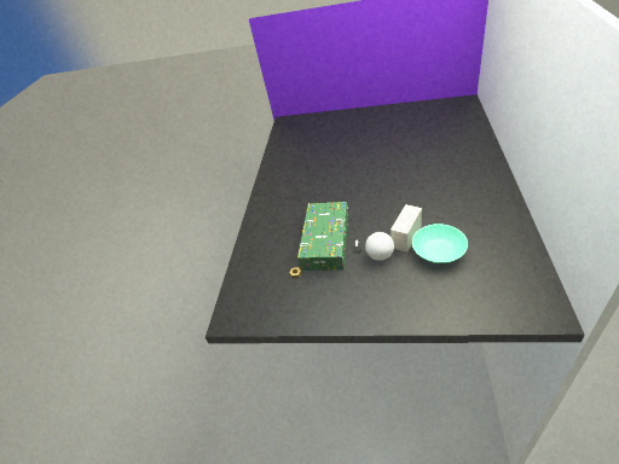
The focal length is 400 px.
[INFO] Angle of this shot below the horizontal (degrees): 43
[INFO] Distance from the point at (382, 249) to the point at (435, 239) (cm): 16
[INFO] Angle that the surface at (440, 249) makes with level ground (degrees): 0
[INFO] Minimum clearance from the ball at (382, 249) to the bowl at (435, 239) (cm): 5
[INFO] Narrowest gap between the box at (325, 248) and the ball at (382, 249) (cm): 6
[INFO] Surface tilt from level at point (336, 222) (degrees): 0
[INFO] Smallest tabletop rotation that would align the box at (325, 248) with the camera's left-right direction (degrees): 83
